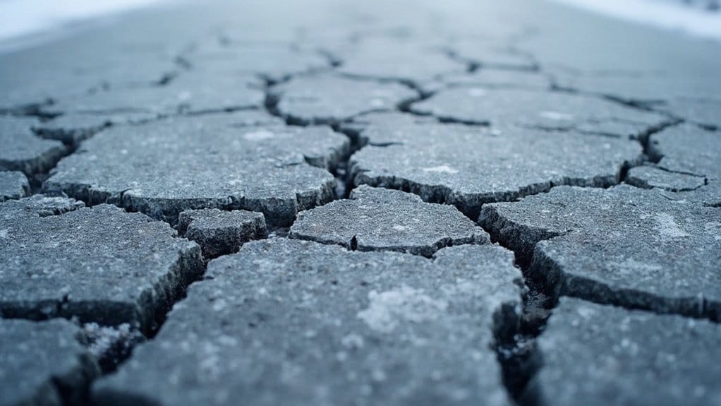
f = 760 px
Length of the pavement fragment at (205, 166)?

close to 27.0 cm

